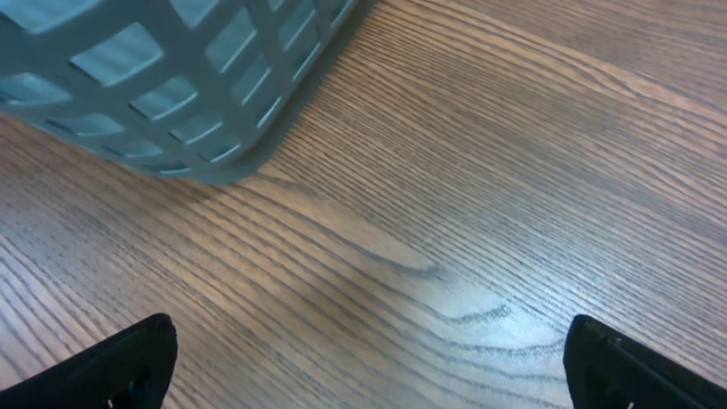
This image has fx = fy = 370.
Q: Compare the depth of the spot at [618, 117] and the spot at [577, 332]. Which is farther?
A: the spot at [618, 117]
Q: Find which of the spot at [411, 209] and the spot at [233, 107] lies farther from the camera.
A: the spot at [411, 209]
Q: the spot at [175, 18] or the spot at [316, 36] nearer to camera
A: the spot at [175, 18]
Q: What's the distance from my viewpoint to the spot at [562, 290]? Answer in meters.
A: around 0.18 m
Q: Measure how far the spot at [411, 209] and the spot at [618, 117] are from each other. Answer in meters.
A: around 0.13 m
